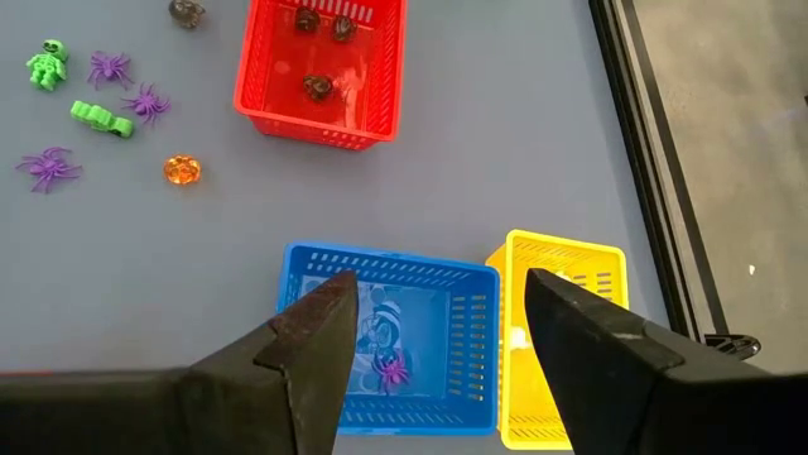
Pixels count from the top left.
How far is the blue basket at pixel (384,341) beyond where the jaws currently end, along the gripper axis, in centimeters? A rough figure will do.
roughly 17 centimeters
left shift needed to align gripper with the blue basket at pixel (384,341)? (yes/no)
yes
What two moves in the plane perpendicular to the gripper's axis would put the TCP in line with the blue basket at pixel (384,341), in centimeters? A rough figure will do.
2 centimeters to the left; 14 centimeters down
